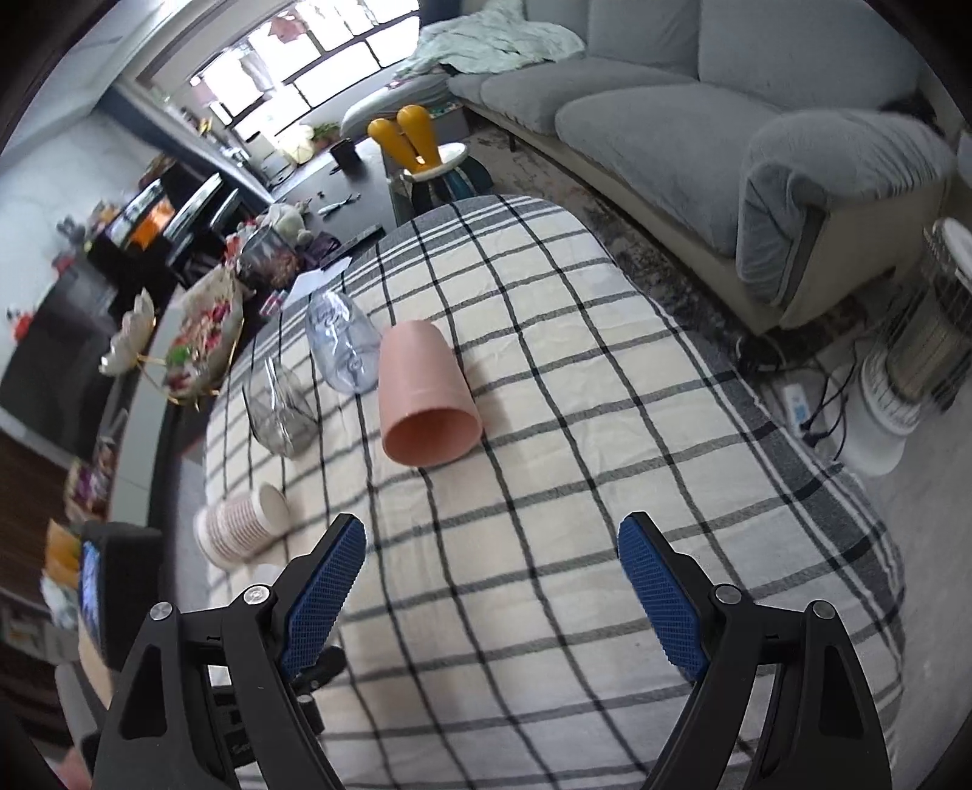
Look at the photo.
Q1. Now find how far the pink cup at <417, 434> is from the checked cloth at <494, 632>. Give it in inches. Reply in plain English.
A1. About 6.3 inches apart.

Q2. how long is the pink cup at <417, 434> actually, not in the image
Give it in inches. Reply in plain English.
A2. I'd put the pink cup at <417, 434> at 4.7 inches.

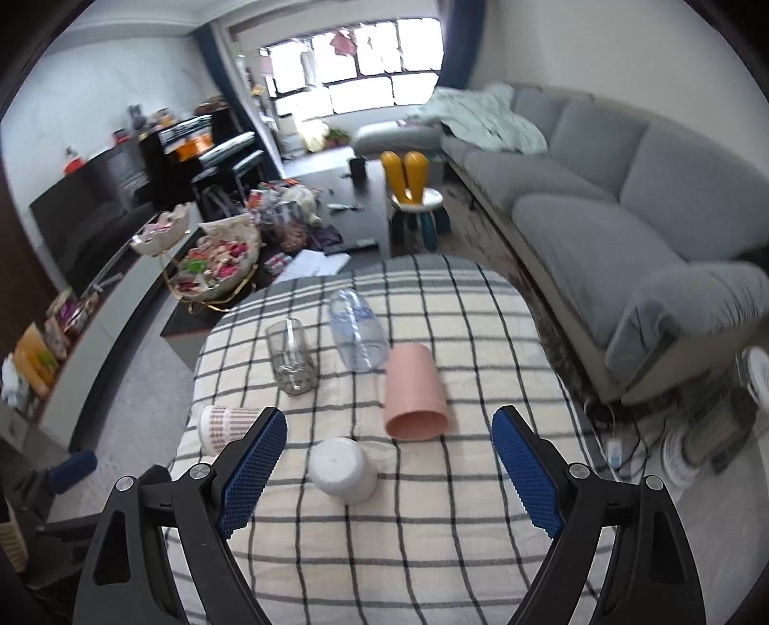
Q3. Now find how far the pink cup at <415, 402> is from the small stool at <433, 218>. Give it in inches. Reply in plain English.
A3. About 53.5 inches apart.

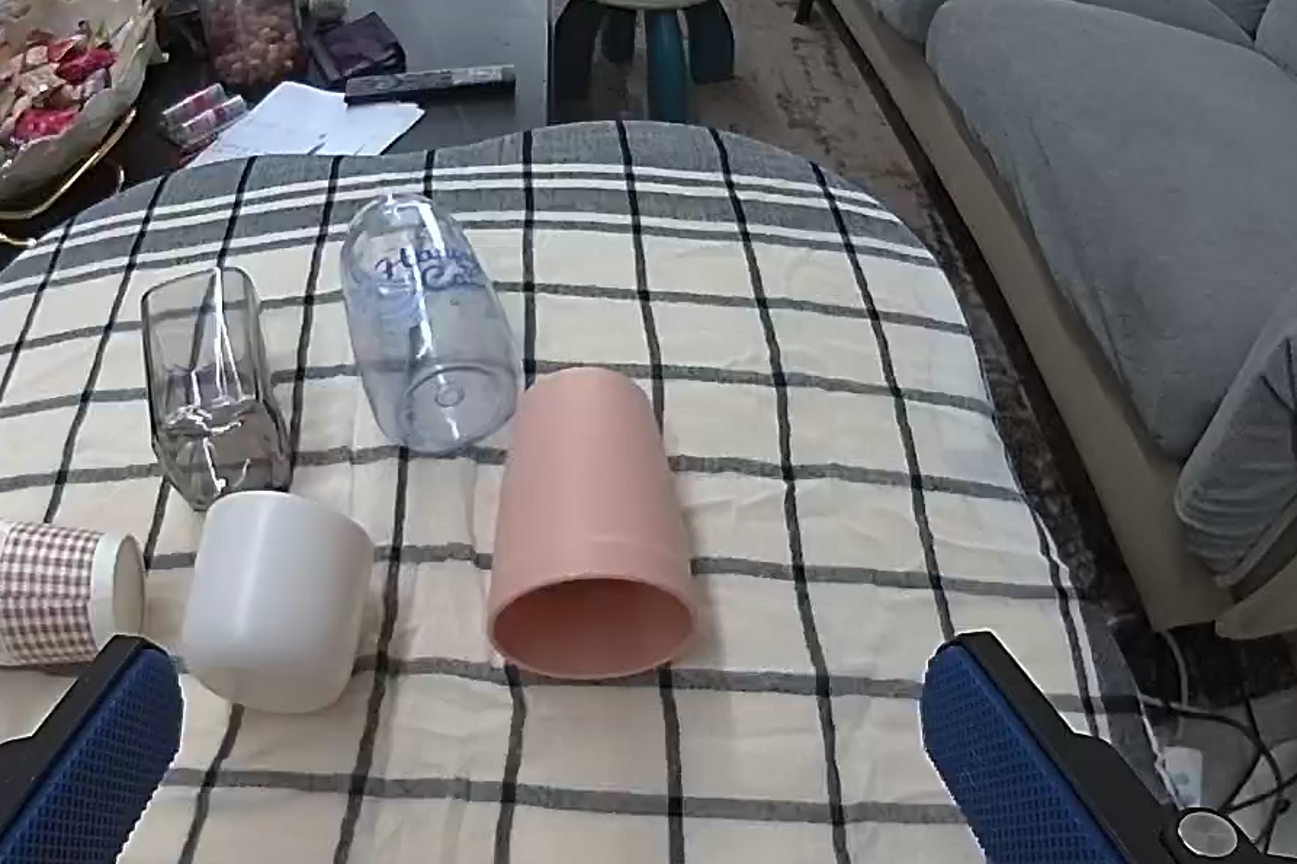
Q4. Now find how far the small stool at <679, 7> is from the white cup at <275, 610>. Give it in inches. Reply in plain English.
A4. About 51.3 inches apart.

